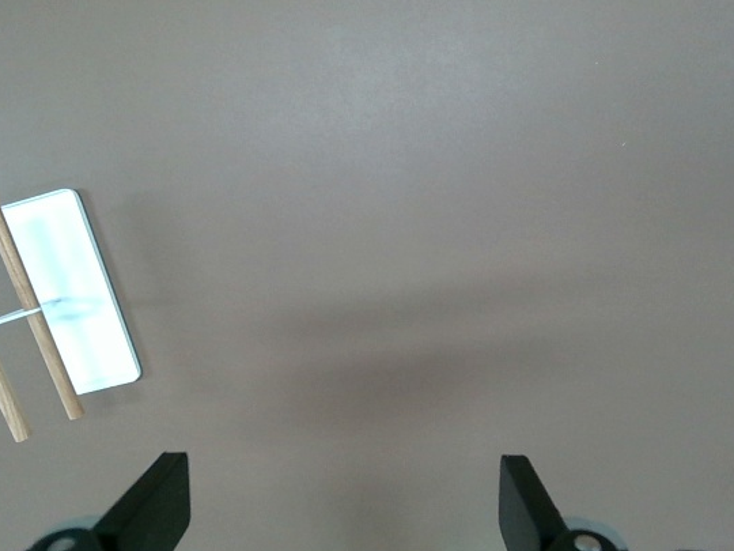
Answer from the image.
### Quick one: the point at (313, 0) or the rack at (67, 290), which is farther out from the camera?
The rack at (67, 290)

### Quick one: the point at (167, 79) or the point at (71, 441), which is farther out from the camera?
The point at (71, 441)

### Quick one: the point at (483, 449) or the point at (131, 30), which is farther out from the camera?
The point at (483, 449)

